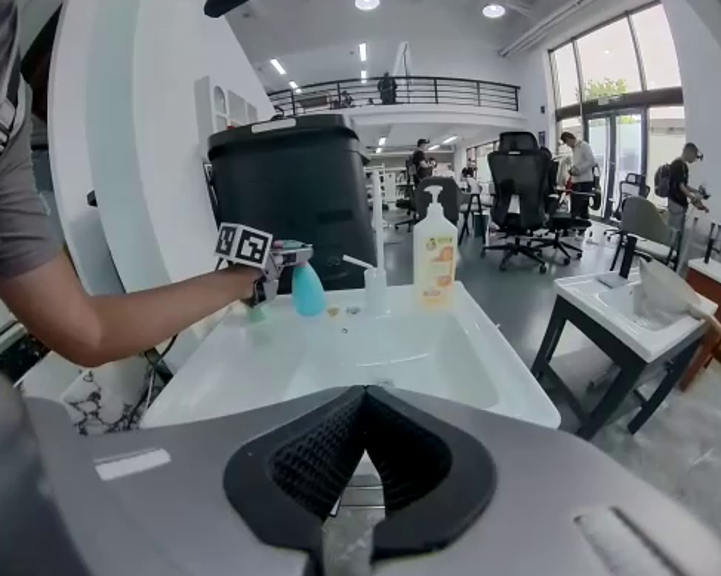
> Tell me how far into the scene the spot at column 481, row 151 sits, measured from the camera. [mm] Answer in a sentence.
Along the camera's viewing axis, the spot at column 481, row 151 is 6037 millimetres out.
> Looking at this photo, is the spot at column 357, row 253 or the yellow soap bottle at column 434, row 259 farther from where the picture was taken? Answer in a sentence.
Of the spot at column 357, row 253 and the yellow soap bottle at column 434, row 259, the one with the larger depth is the spot at column 357, row 253.
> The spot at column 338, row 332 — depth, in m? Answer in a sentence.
Relative to the camera, the spot at column 338, row 332 sits at a depth of 0.575 metres.
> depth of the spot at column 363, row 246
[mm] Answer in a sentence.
In this image, the depth of the spot at column 363, row 246 is roughly 824 millimetres.
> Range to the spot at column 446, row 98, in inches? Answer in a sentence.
The estimated depth of the spot at column 446, row 98 from the camera is 188.5 inches.
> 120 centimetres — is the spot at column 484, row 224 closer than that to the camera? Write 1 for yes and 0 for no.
0
